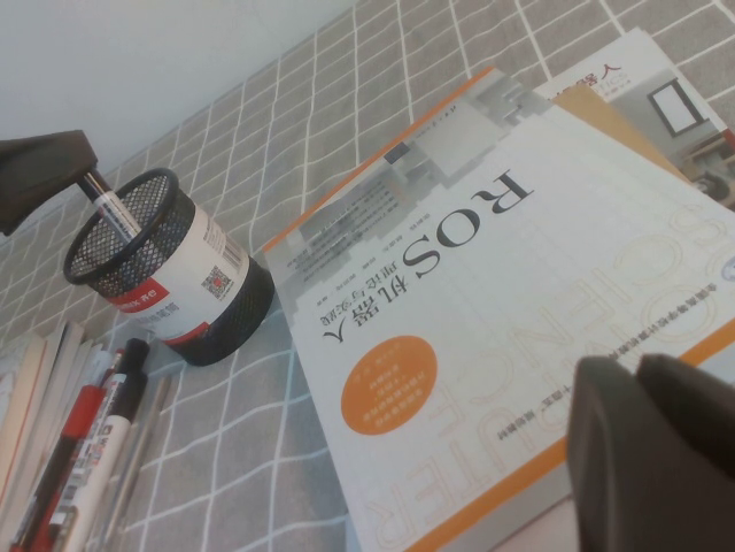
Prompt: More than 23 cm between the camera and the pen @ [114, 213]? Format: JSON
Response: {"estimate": true}

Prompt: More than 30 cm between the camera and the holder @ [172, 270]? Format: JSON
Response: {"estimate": true}

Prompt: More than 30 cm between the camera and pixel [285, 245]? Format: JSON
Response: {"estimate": true}

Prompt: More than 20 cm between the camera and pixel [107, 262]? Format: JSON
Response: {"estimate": true}

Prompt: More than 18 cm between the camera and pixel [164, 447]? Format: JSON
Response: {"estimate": true}

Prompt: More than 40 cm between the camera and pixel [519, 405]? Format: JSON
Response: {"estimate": false}

